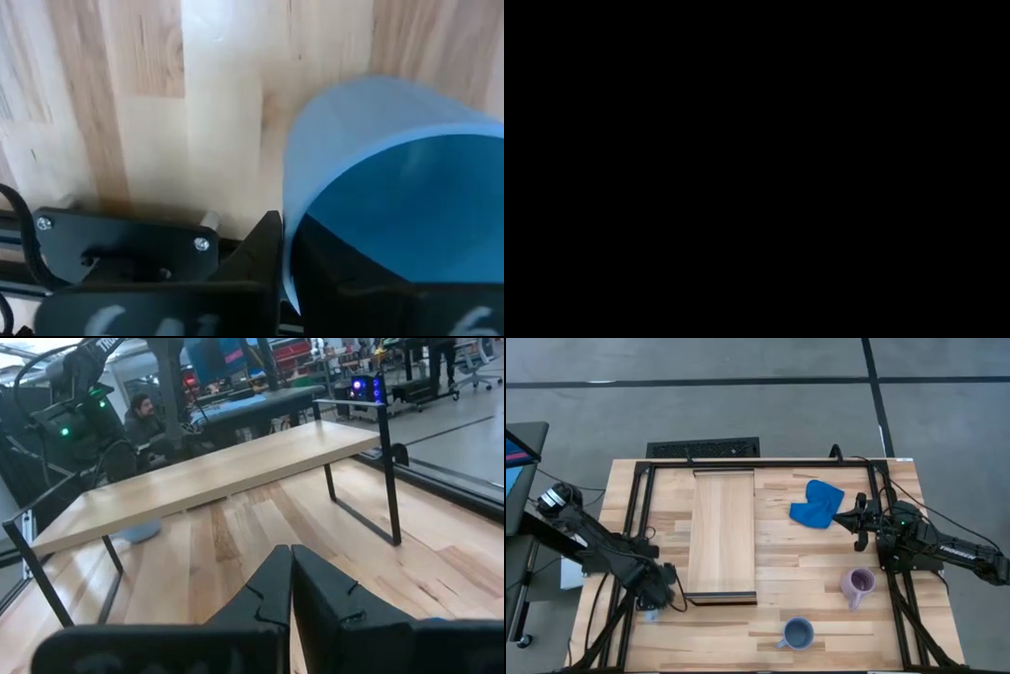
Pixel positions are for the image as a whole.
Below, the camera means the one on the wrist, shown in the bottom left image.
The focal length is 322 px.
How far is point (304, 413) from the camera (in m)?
1.180
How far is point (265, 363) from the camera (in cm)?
153.2
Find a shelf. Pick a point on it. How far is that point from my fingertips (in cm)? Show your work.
Where the fingertips would meet: at (289, 555), depth: about 10.9 cm
Shelf: at (208, 470), depth: about 41.3 cm
Forward = object depth - fingertip depth = 41.3 - 10.9 = 30.4 cm
Right of the fingertips: about -7.5 cm
Down from the fingertips: about -5.8 cm
Total distance = sqrt(forward^2 + right^2 + down^2) = sqrt(30.4^2 + (-7.5)^2 + (-5.8)^2) = 31.8 cm
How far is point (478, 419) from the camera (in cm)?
327.5
